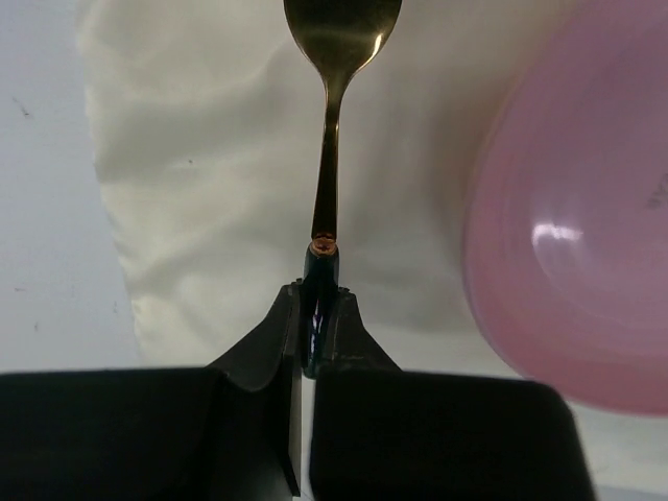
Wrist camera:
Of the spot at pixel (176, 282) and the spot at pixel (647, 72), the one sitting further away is the spot at pixel (176, 282).
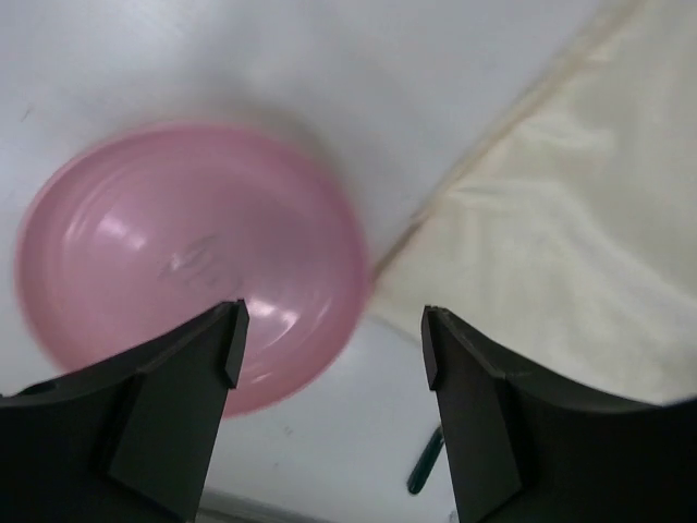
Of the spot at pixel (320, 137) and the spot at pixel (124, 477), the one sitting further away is the spot at pixel (320, 137).
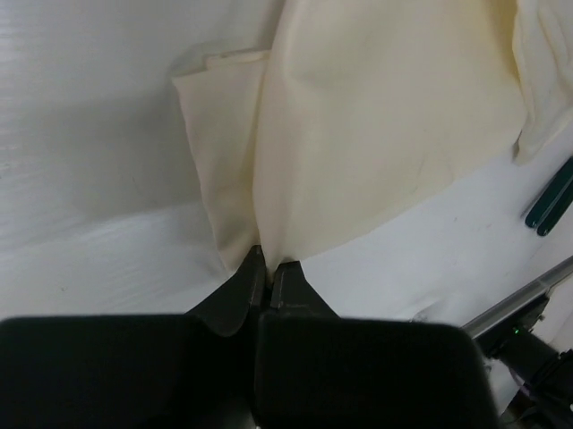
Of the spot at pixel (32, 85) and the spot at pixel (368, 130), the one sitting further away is the spot at pixel (368, 130).
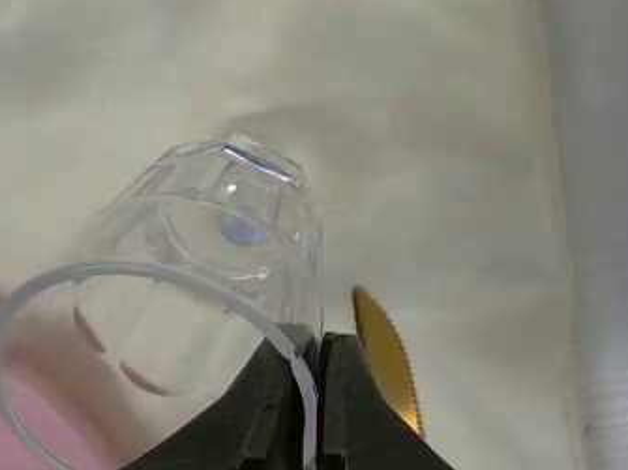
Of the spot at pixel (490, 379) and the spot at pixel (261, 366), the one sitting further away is the spot at pixel (490, 379).
